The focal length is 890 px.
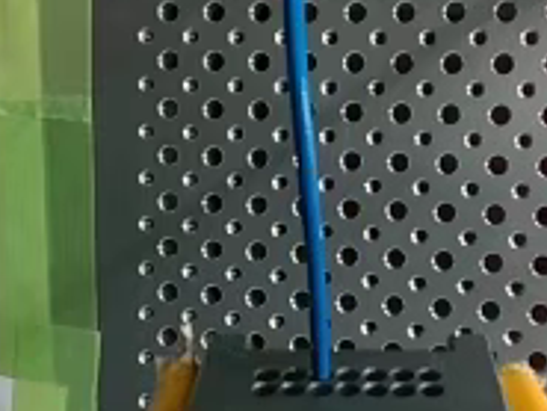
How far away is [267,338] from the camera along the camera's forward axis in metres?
0.38

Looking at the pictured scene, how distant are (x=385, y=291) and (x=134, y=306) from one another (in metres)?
0.11

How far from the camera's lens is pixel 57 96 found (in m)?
0.40

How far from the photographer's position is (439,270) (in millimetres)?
365

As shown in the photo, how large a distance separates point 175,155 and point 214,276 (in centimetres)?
5.5

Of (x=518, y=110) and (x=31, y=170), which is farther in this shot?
(x=31, y=170)

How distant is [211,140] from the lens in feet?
1.26

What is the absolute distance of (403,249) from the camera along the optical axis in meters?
0.37

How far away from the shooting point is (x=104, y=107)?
39.6 cm

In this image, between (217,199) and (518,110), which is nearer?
(518,110)

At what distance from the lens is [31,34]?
1.321 ft

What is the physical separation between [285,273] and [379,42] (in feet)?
0.34

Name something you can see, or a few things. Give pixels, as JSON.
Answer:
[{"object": "dark grey connector", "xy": [347, 403]}]

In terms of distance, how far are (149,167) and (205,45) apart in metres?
0.06

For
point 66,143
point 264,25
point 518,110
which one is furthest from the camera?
point 66,143

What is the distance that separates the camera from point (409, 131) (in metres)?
0.36

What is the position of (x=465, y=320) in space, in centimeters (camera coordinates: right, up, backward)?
(8.0, -4.8, -36.3)

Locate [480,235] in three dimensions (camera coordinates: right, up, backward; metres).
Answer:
(0.085, -0.012, -0.359)
